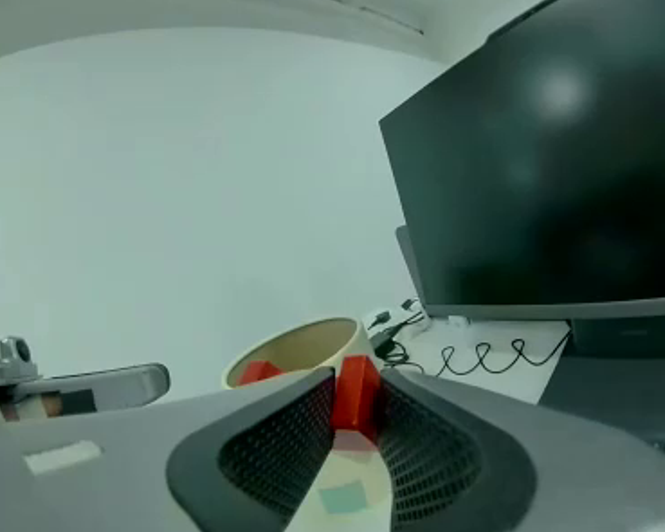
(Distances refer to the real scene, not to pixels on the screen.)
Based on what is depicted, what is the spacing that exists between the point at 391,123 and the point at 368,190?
1292 mm

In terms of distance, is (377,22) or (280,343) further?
(377,22)

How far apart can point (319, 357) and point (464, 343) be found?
0.289 m

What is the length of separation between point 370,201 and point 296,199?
479mm

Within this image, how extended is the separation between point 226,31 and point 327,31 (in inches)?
37.38

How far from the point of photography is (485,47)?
0.214 metres

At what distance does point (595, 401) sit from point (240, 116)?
1666 mm

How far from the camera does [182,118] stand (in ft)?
3.870

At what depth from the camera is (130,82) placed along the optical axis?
3.484 feet

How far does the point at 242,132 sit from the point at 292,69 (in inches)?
24.46

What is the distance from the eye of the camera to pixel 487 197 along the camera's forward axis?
27.4 centimetres

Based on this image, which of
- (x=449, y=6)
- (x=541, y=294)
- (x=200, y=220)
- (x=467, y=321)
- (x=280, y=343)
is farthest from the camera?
(x=449, y=6)

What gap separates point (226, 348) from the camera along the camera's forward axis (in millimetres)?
1172

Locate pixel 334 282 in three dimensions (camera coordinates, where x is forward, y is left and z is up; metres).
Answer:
(1.446, -0.008, -0.087)

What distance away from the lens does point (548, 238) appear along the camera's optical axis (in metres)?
0.226

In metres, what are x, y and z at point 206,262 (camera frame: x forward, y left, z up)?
(1.181, 0.565, 0.010)

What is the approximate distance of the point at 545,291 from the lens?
243mm

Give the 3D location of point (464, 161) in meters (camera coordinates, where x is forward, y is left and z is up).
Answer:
(0.287, -0.157, 0.124)

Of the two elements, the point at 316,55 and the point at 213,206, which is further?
the point at 316,55

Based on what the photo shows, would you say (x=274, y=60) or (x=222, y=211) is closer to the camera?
(x=222, y=211)

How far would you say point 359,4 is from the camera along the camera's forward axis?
6.615 feet

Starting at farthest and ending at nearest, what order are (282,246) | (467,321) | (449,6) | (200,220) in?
(449,6)
(282,246)
(200,220)
(467,321)

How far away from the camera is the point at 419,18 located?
7.864 ft
